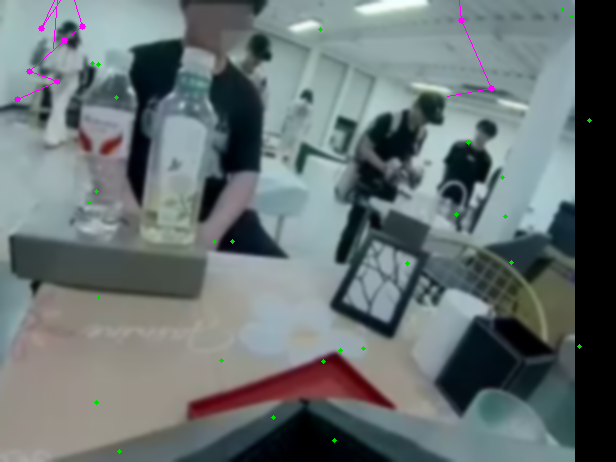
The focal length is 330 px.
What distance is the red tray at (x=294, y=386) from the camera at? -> Around 0.33 metres.
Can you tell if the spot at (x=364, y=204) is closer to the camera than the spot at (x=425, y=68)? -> Yes.
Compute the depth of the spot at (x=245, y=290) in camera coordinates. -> Around 0.49 metres.
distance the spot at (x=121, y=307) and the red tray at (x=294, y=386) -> Around 0.23 metres.
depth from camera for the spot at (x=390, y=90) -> Around 5.18 metres.
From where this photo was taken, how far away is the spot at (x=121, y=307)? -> Around 0.37 metres.
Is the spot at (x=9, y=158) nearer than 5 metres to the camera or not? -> Yes.
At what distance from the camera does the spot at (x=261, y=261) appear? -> Around 0.58 metres.
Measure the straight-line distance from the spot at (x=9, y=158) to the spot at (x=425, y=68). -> Around 6.00 metres.
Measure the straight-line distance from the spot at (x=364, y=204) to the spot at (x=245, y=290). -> Around 1.90 metres.
